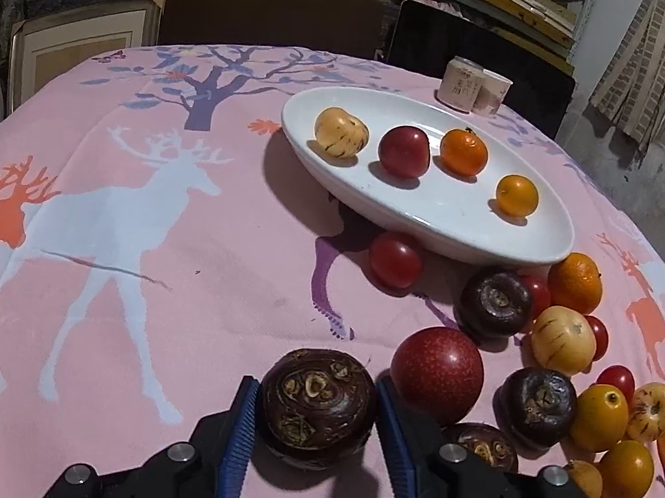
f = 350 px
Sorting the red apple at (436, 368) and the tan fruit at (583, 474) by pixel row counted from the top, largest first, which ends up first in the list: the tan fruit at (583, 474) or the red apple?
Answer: the tan fruit
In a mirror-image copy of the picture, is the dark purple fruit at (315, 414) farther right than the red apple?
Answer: yes
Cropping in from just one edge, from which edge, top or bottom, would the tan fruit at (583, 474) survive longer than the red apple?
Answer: top
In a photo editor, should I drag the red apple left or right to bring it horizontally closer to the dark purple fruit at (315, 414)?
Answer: left
